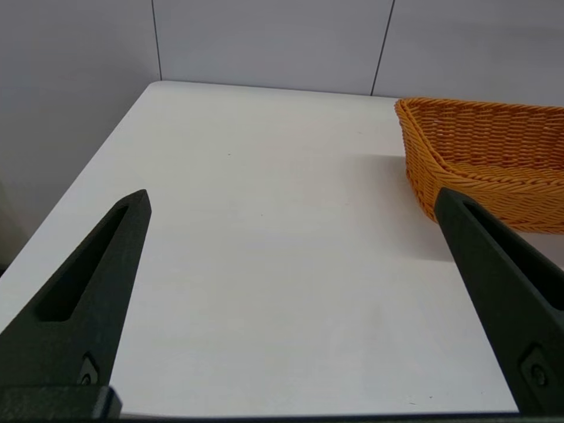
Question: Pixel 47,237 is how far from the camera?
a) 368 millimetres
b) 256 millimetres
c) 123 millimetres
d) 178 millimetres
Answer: a)

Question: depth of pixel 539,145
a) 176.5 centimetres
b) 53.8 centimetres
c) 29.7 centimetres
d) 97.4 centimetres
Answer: b)

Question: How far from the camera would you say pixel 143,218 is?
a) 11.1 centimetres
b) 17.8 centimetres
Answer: a)

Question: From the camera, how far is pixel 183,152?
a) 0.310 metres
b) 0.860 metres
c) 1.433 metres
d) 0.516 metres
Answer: d)

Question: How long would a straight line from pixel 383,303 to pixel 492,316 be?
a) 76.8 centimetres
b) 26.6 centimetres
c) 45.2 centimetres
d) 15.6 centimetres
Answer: b)

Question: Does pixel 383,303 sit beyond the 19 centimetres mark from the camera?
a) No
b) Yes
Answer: b)

